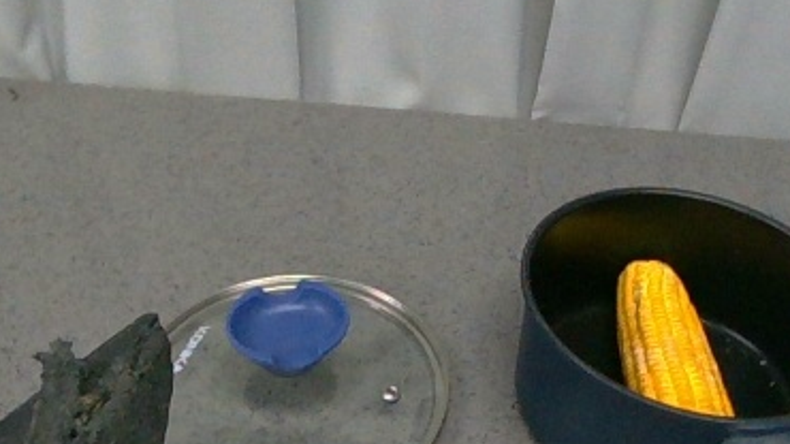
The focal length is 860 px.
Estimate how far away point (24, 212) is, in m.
0.59
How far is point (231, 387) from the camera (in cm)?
45.9
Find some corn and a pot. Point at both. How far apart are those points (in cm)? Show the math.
Corn: at (662, 342), depth ≈ 42.7 cm
Pot: at (786, 316), depth ≈ 47.3 cm
Gap across the image ≈ 8.1 cm
Depth gap = 47.3 - 42.7 = 4.6 cm
Total distance = √(gap across the image² + depth gap²) = √(8.1² + 4.6²) = 9.3 cm
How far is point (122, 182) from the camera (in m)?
0.62
